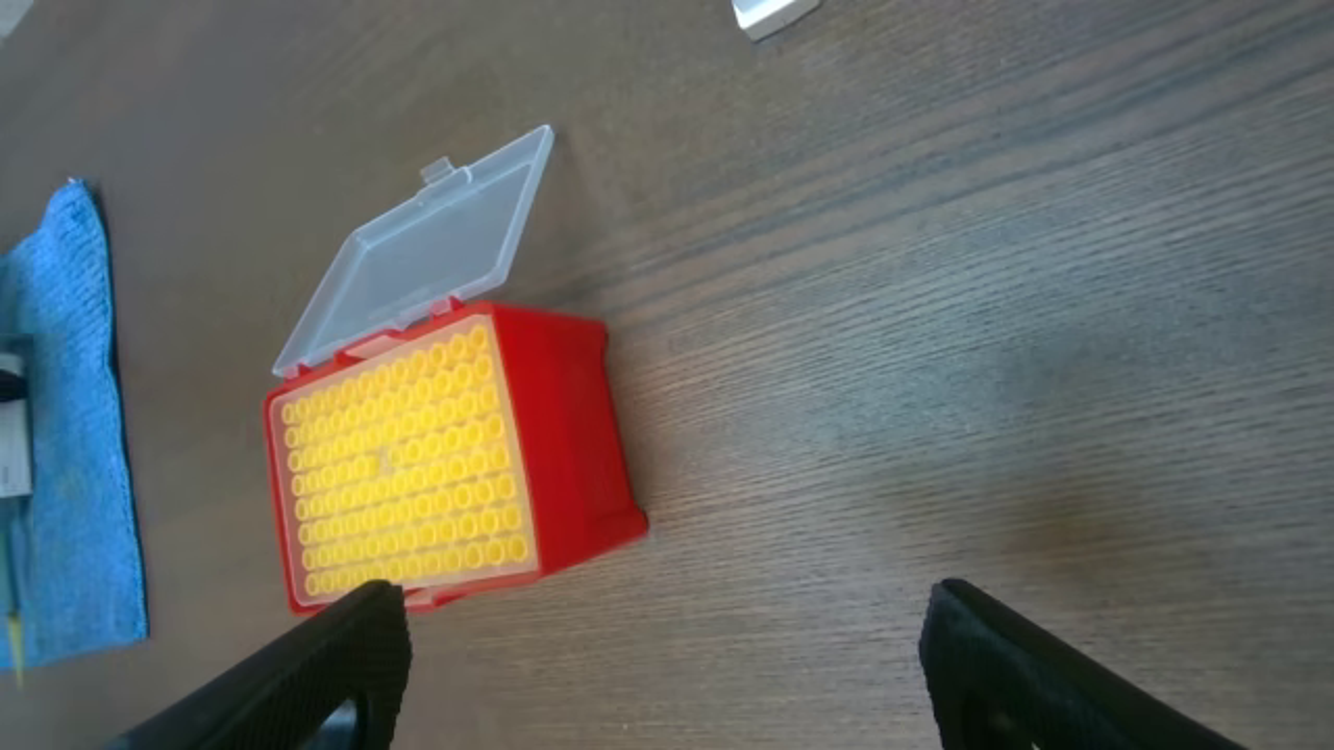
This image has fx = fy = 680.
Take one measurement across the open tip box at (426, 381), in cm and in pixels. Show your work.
True size ≈ 13.4 cm
Edges: (264, 416), (604, 343)
Size in the image = √((604 − 264)² + (416 − 343)²) = 348 px
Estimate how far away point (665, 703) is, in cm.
23.9
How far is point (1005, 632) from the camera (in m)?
0.076
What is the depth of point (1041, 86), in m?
0.186
